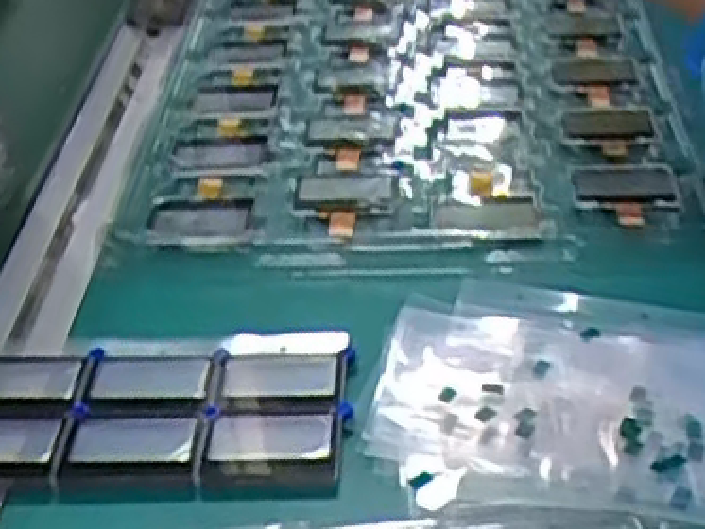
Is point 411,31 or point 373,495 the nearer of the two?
point 373,495

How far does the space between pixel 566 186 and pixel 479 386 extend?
0.450 ft

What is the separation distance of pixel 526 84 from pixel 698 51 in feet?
0.363

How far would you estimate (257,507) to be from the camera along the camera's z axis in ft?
1.238

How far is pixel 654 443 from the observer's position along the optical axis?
379 mm

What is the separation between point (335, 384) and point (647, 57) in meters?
0.278

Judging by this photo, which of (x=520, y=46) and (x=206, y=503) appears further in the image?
(x=520, y=46)

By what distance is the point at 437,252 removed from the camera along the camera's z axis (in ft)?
1.550

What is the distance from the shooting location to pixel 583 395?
39.9cm

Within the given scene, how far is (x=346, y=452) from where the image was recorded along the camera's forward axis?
388 mm

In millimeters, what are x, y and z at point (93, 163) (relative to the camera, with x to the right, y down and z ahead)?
(-126, -49, 563)

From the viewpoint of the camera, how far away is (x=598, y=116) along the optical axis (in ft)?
1.804

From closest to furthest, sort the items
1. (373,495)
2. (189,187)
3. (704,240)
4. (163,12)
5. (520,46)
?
(373,495) < (704,240) < (189,187) < (520,46) < (163,12)

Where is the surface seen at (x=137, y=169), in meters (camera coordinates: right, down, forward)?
(-0.101, -0.045, 0.540)

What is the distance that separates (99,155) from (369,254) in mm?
168

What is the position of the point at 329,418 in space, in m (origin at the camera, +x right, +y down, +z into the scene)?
(-0.008, 0.054, 0.397)

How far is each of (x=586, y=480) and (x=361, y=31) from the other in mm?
360

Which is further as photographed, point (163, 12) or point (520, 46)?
point (163, 12)

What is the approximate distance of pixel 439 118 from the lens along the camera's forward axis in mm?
560

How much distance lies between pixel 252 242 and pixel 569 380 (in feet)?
0.501

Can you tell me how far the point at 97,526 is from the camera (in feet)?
1.211

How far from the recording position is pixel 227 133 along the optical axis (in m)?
0.565

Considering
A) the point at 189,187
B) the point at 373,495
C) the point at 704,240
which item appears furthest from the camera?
the point at 189,187
